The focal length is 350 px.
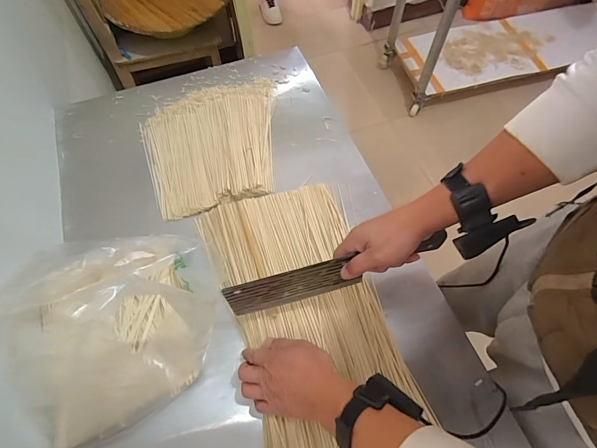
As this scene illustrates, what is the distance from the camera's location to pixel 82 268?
19.11 inches

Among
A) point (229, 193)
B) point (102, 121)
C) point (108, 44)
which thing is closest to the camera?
point (229, 193)

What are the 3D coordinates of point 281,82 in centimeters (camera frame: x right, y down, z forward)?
(-3.9, -32.9, 81.5)

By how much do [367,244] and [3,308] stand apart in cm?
44.0

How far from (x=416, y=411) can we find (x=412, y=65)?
5.870 ft

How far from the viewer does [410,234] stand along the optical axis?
0.405 m

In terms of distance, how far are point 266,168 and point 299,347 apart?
364 mm

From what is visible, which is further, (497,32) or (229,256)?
(497,32)

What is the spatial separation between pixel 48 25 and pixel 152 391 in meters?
0.984

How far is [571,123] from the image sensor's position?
0.343 m

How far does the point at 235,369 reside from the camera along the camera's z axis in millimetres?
548

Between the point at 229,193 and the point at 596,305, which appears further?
the point at 229,193

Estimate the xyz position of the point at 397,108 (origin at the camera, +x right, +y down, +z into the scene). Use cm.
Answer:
(50.5, -59.4, 179.7)

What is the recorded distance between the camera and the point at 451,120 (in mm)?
1721

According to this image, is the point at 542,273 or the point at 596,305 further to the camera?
the point at 542,273

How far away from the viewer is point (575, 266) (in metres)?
0.374

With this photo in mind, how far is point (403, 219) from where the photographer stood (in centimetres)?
41.1

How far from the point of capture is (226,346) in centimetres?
55.6

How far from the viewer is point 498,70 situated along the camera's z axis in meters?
1.729

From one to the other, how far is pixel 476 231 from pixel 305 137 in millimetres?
442

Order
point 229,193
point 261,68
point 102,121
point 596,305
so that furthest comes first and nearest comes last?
point 261,68, point 102,121, point 229,193, point 596,305

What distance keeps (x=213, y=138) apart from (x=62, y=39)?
2.114ft

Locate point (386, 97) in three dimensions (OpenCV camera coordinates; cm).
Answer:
(46.4, -66.4, 183.9)
